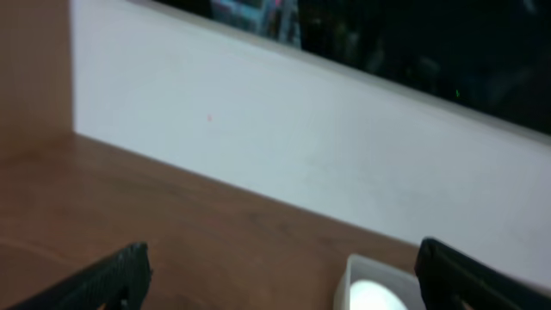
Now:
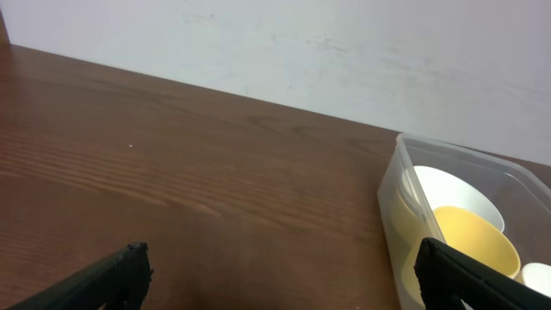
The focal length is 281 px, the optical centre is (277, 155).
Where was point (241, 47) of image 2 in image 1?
[246, 156]
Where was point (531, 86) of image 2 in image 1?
[471, 211]
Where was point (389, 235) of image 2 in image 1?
out of view
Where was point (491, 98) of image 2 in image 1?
[440, 215]
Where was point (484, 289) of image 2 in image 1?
on the gripper
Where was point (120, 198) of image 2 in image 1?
hidden
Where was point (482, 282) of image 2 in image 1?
on the gripper
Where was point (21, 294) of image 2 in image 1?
out of view
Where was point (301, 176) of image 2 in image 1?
[276, 274]
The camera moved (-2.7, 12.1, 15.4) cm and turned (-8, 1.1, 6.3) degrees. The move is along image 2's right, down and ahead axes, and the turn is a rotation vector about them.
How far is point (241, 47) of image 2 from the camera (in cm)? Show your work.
Match in image 1: (246, 156)
Lens distortion: small
Without the rotation = (246, 156) rotated by (8, -1.1, -6.3) degrees = (238, 120)
Parallax in y = 120 - 47 = 73 px
Pixels from centre = 120 - 155 = -35 px
Depth = (focal length * move down - pixels from centre * move ahead) / parallax = (281 * 12.1 - (-35) * 15.4) / 73 = (3400.1 - (-539)) / 73 = 3939.1 / 73 = 54.0 cm
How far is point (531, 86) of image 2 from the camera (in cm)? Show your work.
Match in image 1: (471, 211)
Lens distortion: small
Without the rotation = (471, 211) rotated by (8, -1.1, -6.3) degrees = (464, 150)
Parallax in x = 464 - 531 = -67 px
Pixels from centre = 464 - 277 = 187 px
Depth = (focal length * move right - pixels from centre * move ahead) / parallax = (281 * (-2.7) - 187 * 15.4) / (-67) = (-758.7 - 2879.8) / (-67) = -3638.5 / (-67) = 54.3 cm
